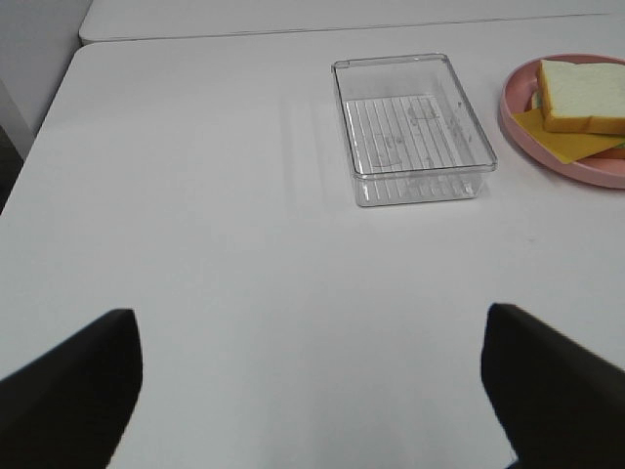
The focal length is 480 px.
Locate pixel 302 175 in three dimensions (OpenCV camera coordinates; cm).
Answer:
(-0.9, -3.9, 50.3)

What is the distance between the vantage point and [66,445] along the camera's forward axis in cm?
8.7

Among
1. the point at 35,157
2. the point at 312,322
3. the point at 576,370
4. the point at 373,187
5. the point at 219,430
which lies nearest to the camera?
the point at 576,370

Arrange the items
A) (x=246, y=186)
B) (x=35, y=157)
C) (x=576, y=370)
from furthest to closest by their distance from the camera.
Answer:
1. (x=35, y=157)
2. (x=246, y=186)
3. (x=576, y=370)

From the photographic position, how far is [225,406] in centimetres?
35.0

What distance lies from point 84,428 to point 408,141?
1.585ft

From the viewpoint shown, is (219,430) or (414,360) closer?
(219,430)

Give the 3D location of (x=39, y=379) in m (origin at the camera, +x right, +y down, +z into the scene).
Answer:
(-0.047, 0.029, 0.084)

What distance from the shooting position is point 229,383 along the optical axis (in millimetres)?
361

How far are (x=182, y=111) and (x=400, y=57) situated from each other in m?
0.263

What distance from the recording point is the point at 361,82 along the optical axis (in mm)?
572

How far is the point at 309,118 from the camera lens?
1.855 ft

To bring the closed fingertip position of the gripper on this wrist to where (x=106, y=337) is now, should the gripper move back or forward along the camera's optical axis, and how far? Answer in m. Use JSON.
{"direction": "back", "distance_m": 0.019}

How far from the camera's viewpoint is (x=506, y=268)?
42.5cm

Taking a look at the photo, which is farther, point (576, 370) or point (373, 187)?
point (373, 187)

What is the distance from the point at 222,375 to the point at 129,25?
0.560m

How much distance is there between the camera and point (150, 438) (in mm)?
336

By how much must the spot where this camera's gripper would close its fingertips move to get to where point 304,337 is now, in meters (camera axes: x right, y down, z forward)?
(-0.005, 0.067, 0.263)

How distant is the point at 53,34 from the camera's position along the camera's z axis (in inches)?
24.41

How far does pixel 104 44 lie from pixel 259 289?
0.467 meters

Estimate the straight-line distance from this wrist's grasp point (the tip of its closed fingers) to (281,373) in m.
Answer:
0.261

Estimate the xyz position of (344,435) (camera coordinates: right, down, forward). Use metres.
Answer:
(0.023, 0.154, 0.336)

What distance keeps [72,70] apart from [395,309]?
1.705ft

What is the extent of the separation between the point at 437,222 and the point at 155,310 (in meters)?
0.267

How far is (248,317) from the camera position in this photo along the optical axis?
39.7cm

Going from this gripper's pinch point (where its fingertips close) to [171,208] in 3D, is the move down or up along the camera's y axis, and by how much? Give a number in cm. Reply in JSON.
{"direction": "up", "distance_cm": 3.6}

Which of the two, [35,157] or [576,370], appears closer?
[576,370]
